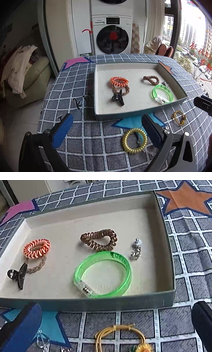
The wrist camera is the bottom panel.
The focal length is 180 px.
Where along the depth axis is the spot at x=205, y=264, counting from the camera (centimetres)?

That's 20.7 cm.

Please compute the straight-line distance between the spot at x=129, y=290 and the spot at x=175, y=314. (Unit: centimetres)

It's about 6.3 cm.

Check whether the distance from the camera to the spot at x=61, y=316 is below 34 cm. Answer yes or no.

Yes

